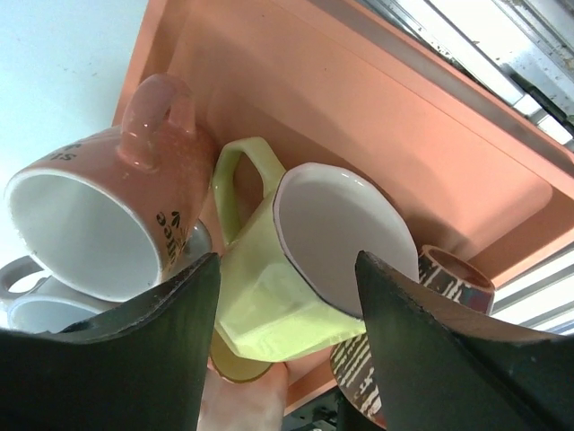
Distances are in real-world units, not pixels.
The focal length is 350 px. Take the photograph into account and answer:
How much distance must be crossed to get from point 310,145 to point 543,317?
21.6cm

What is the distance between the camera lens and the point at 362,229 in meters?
0.186

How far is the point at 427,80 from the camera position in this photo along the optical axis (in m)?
0.146

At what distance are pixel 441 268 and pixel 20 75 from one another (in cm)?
28.3

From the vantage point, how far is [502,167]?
177 millimetres

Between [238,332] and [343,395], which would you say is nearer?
[238,332]

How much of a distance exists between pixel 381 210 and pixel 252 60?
10.2cm

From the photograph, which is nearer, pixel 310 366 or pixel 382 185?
pixel 382 185

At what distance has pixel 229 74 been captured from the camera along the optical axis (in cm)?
18.0

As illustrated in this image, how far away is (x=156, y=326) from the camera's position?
7.8 centimetres

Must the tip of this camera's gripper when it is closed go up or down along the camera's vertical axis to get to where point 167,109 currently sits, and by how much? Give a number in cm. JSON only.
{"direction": "up", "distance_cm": 6.0}

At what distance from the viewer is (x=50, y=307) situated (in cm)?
16.7

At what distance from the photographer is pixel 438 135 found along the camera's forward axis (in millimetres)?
175

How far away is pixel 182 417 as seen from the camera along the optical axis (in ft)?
0.315

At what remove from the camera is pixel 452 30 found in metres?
0.188

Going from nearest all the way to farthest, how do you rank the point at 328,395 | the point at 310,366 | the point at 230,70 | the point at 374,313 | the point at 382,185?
1. the point at 374,313
2. the point at 230,70
3. the point at 382,185
4. the point at 310,366
5. the point at 328,395

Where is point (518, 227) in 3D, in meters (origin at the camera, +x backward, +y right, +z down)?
(-0.194, 0.127, 0.005)

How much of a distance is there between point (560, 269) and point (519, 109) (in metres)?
0.113

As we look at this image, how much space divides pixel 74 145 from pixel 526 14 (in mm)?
244

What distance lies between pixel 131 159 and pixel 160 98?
26 mm

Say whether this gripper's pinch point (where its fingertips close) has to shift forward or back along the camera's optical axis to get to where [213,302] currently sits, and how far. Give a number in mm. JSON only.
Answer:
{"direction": "back", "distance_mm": 19}

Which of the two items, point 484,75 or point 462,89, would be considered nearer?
point 462,89

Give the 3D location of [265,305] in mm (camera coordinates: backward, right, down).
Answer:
(-145, -10, 36)

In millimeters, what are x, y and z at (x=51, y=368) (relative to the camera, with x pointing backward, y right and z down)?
(-49, -34, 21)

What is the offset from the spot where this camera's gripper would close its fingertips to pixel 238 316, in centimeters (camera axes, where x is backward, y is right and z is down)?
(-0.7, -2.2, 2.7)

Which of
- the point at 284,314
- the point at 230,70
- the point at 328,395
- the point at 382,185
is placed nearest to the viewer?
the point at 284,314

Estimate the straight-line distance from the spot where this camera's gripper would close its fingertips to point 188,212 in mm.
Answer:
51
